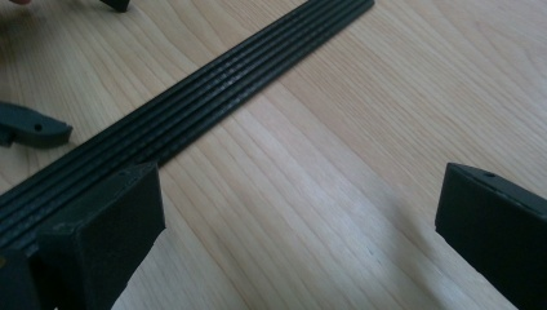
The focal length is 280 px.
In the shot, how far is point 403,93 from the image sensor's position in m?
0.134

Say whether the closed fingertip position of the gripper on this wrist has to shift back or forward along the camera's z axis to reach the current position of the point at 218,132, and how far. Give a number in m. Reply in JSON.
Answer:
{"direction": "forward", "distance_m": 0.021}

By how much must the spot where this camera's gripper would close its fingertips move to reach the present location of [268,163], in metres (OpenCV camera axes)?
(-0.011, -0.003, 0.013)

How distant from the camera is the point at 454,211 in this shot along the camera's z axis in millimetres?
78

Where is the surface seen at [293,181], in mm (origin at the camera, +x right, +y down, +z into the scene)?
(9, 11, 120)

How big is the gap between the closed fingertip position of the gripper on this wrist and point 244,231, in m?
0.032

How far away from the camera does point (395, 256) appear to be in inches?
4.13

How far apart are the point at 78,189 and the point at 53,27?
122 millimetres

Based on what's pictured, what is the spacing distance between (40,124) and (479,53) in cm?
20.8

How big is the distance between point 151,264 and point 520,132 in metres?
0.165

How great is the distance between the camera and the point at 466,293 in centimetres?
9.8

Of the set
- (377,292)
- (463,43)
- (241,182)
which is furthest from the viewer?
(463,43)

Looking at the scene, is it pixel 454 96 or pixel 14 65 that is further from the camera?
pixel 14 65

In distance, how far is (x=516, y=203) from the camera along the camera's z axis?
6.1cm

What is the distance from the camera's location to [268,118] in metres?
0.135

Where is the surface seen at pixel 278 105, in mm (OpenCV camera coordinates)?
(2, -24, 137)

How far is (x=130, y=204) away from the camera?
0.222ft

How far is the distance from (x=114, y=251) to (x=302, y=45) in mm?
129

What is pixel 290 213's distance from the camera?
0.115 metres

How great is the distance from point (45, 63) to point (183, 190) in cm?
12.4

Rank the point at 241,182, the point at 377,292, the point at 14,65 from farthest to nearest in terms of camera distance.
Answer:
1. the point at 14,65
2. the point at 241,182
3. the point at 377,292

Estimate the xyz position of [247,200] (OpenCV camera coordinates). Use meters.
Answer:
(-0.011, 0.020, 0.119)

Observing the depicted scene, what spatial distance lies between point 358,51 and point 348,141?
0.054 metres

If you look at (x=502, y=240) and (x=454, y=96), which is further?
(x=454, y=96)

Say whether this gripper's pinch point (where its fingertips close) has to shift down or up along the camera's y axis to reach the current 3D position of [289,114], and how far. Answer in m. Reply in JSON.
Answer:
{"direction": "up", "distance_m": 0.026}

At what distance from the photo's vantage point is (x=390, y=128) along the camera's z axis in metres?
0.127
